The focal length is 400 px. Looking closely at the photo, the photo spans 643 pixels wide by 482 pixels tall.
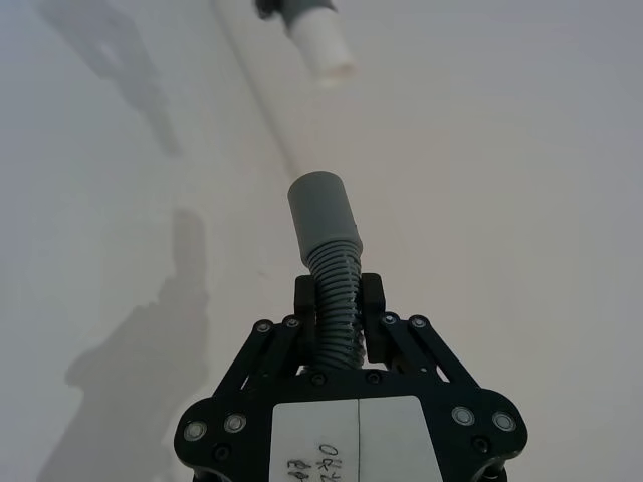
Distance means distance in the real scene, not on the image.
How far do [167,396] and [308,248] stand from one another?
128 mm

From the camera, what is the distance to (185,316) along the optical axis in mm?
246

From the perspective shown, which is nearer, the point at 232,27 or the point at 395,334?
the point at 395,334

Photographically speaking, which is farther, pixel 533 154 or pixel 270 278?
pixel 533 154

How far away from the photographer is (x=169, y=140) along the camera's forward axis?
29.7cm

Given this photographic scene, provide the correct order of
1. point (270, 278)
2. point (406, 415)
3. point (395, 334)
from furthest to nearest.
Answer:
point (270, 278), point (395, 334), point (406, 415)

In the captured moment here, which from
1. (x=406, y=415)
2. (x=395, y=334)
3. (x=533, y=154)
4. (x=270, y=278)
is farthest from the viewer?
(x=533, y=154)

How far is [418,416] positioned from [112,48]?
1.036 feet

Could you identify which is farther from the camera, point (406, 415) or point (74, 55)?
point (74, 55)

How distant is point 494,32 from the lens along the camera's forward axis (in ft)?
1.431

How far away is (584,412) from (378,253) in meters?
0.282

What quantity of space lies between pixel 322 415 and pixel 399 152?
1.359 feet

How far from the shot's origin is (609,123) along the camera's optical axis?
426 millimetres

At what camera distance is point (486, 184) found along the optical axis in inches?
17.25

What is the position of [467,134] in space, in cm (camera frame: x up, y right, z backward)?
(12.0, 16.2, -44.3)

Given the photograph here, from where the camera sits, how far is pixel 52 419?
0.170m

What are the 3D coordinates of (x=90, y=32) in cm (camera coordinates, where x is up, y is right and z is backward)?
(14.7, -16.4, -27.5)

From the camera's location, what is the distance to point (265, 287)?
32.1cm

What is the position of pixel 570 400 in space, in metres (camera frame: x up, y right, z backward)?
(-0.172, 0.266, -0.421)

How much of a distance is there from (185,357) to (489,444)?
18.4cm

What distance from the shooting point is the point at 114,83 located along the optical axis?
0.899 feet

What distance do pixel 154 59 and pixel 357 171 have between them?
10.51 inches

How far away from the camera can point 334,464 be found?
92 mm
